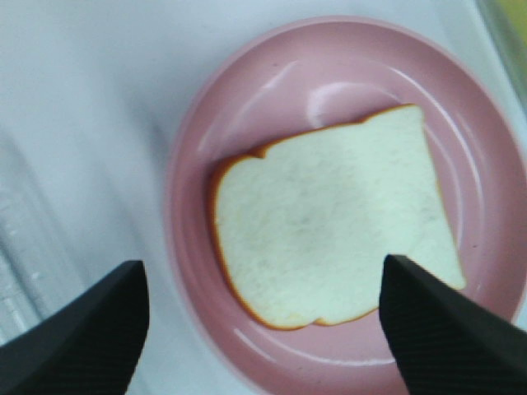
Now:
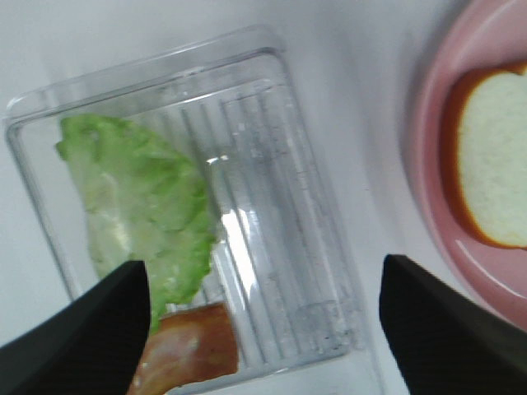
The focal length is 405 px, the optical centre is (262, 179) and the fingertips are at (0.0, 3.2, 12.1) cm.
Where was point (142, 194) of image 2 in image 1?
out of view
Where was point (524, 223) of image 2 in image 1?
[300, 301]
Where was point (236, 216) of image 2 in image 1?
out of view
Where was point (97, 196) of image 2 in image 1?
out of view
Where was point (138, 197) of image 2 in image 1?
out of view
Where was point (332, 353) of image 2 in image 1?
out of view
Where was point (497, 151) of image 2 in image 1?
[258, 234]
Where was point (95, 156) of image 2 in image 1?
out of view
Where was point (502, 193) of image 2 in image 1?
[272, 276]
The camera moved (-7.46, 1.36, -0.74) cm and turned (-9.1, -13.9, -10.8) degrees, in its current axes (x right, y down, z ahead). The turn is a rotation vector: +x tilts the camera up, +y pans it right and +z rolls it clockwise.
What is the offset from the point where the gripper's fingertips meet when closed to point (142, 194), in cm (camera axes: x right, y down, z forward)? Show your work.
In image 1: out of view, so can't triangulate
Estimated depth ≈ 19.7 cm
Right of the camera = (x − centre x) × depth / focal length = (142 − 262) × 19.7 / 405 = -5.8 cm
Down from the camera = (y − centre y) × depth / focal length = (194 − 179) × 19.7 / 405 = 0.7 cm
Offset = (right, down, depth) − fingertips = (-5.8, 0.7, 19.7) − (0.0, 3.2, 12.1) = (-5.8, -2.5, 7.6) cm
Between the fingers? no
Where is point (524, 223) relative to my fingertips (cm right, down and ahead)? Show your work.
In image 1: (300, 301)
Lens distortion: small
Corrected for the turn = (300, 301) rotated by (9.1, 13.9, 10.8) degrees = (381, 252)
Parallax in x = 381 − 524 = -143 px
Pixels from centre = 381 − 262 = 119 px
Depth = (focal length × move right − pixels from centre × move ahead) / parallax = (405 × (-7.46) − 119 × (-0.74)) / (-143) = (-3021.3 − (-88.06)) / (-143) = -2933.24 / (-143) = 20.5 cm
Right of the camera ≈ 13.1 cm
Down from the camera ≈ 2.2 cm
Offset = (right, down, depth) − fingertips = (13.1, 2.2, 20.5) − (0.0, 3.2, 12.1) = (13.1, -1.0, 8.4) cm
Between the fingers? no
